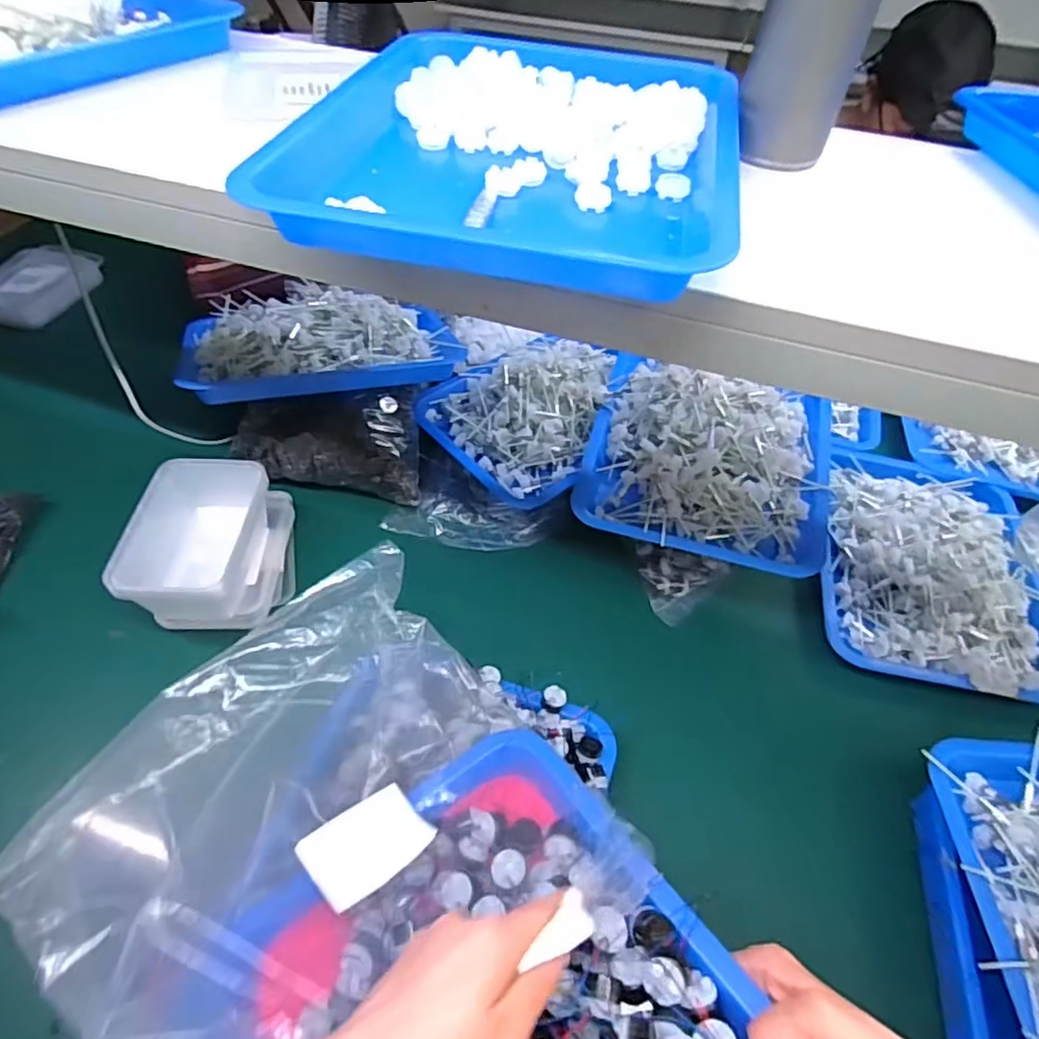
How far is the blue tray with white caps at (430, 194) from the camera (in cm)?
42.0
